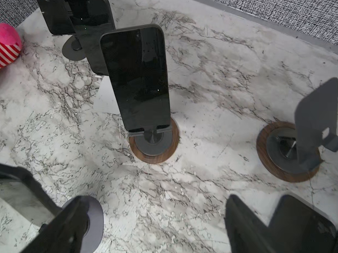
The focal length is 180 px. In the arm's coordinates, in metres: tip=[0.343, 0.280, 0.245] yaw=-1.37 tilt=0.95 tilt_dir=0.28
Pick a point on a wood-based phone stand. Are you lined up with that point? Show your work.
Wood-based phone stand: at (154, 143)
Spot straight below the gripper: (167, 205)
Error right in the image ≈ -0.020 m
Error up in the image ≈ 0.092 m
Image right, in the arm's axes = (cos(yaw), sin(yaw)) = (cos(-1.37), sin(-1.37)) = (0.199, -0.980)
Image up, in the arm's axes = (-sin(yaw), cos(yaw)) = (0.980, 0.199)
Move = error right * image right + error up * image up = -0.020 * (0.199, -0.980) + 0.092 * (0.980, 0.199) = (0.086, 0.038) m
Target = tip + move = (0.343, 0.280) + (0.086, 0.038) = (0.429, 0.318) m
Distance to move = sqrt(0.086^2 + 0.038^2) = 0.094 m
Lined up (within 0.02 m)? 0.094 >= 0.02, so no
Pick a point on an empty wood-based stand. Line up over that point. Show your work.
Empty wood-based stand: at (308, 130)
Spot straight below the gripper: (167, 205)
Error right in the image ≈ 0.179 m
Error up in the image ≈ 0.076 m
Image right, in the arm's axes = (cos(yaw), sin(yaw)) = (cos(-1.37), sin(-1.37)) = (0.199, -0.980)
Image up, in the arm's axes = (-sin(yaw), cos(yaw)) = (0.980, 0.199)
Move = error right * image right + error up * image up = 0.179 * (0.199, -0.980) + 0.076 * (0.980, 0.199) = (0.110, -0.160) m
Target = tip + move = (0.343, 0.280) + (0.110, -0.160) = (0.453, 0.120) m
Distance to move = sqrt(0.110^2 + (-0.160)^2) = 0.194 m
Lined up before the move (within 0.02 m)? 0.194 >= 0.02, so no
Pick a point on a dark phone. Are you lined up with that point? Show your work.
Dark phone: at (303, 228)
Spot straight below the gripper: (167, 205)
Error right in the image ≈ 0.190 m
Error up in the image ≈ -0.028 m
Image right, in the arm's axes = (cos(yaw), sin(yaw)) = (cos(-1.37), sin(-1.37)) = (0.199, -0.980)
Image up, in the arm's axes = (-sin(yaw), cos(yaw)) = (0.980, 0.199)
Move = error right * image right + error up * image up = 0.190 * (0.199, -0.980) + (-0.028) * (0.980, 0.199) = (0.010, -0.192) m
Target = tip + move = (0.343, 0.280) + (0.010, -0.192) = (0.353, 0.088) m
Distance to move = sqrt(0.010^2 + (-0.192)^2) = 0.192 m
Lined up (within 0.02 m)? 0.192 >= 0.02, so no
